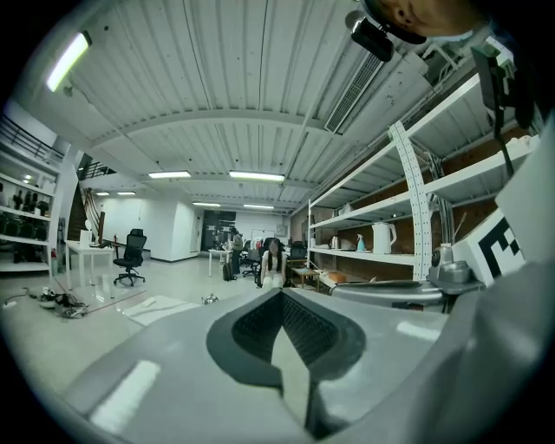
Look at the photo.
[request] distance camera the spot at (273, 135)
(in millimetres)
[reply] About 1942 millimetres
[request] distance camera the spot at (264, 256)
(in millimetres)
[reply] About 2007 millimetres
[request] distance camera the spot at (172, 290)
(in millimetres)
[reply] About 1918 millimetres
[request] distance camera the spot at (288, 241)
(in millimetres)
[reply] About 5793 millimetres
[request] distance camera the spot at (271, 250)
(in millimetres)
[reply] About 1979 millimetres
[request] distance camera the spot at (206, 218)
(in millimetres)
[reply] About 5503 millimetres
